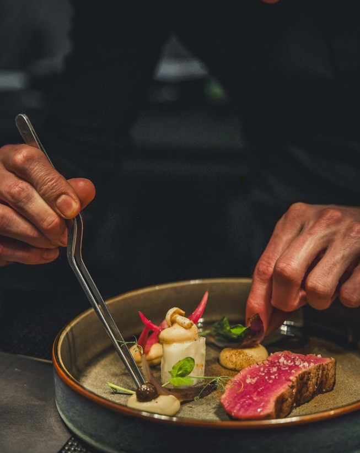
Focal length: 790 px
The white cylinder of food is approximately 32 mm in width.
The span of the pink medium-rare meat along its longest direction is 82 mm.
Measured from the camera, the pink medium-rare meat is 535 mm away.
